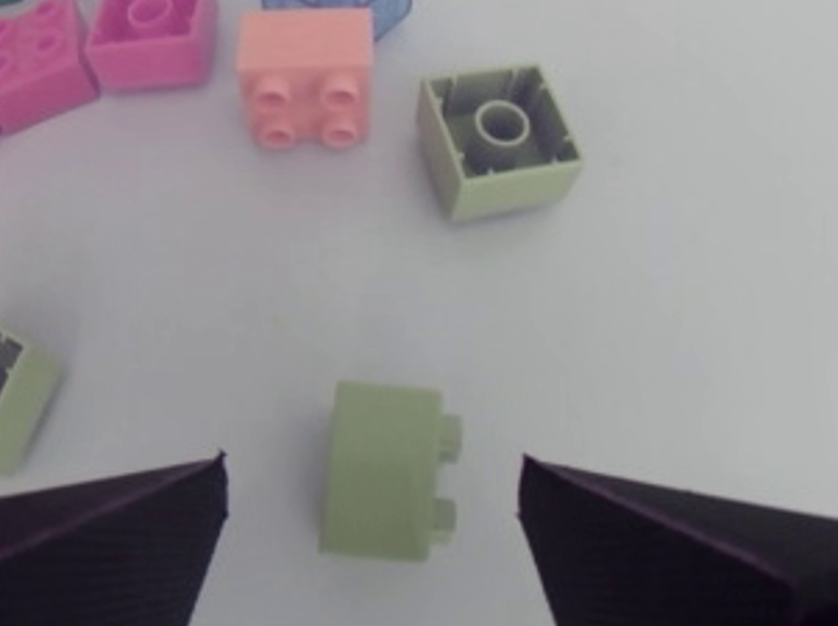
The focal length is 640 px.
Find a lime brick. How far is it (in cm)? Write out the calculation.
Position in the image: (396, 440)
Edge pixels: (384, 560), (400, 388)
Size in pixels = √((400 − 384)² + (560 − 388)²) = 173 px
Actual size ≈ 3.1 cm
Distance from the camera = focal length × actual size / size in pixels = 640 × 3.1 / 173 = 11.5 cm
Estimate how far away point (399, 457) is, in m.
0.110
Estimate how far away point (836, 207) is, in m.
0.166
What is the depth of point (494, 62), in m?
0.174
